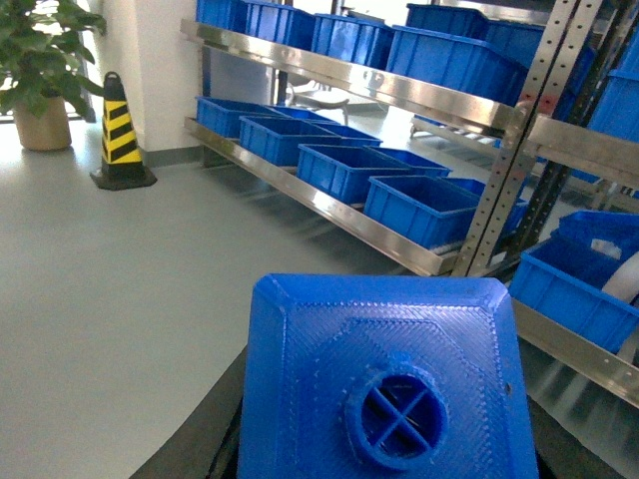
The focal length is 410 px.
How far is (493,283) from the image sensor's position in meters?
0.07

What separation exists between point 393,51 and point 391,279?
4.988ft

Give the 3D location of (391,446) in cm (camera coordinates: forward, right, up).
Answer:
(6.3, 1.0, -3.1)

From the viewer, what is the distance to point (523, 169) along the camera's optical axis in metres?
1.30

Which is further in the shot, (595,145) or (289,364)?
(595,145)

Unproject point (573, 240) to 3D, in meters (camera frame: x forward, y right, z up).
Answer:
(1.613, 0.990, 0.032)

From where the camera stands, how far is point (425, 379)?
0.06m

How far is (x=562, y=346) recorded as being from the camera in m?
1.23

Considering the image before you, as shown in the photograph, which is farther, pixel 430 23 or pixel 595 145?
pixel 430 23

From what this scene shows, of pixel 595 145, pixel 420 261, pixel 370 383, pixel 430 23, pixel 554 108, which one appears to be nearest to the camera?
pixel 370 383

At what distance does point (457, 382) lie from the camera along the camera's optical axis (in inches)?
2.54

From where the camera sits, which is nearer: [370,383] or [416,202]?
[370,383]

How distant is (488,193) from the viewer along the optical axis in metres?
1.40

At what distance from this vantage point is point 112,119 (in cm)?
229.9

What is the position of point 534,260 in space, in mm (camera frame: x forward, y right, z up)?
(1245, 641, -37)

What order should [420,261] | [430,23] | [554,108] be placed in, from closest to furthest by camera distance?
1. [554,108]
2. [420,261]
3. [430,23]

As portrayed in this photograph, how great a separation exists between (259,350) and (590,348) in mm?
1388

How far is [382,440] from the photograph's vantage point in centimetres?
6.2

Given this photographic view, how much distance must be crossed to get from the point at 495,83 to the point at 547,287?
0.70 m

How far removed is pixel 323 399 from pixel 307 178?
1916mm

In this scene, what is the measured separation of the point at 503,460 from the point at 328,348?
33 millimetres

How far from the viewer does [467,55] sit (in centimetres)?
122.9

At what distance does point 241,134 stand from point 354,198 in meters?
0.83
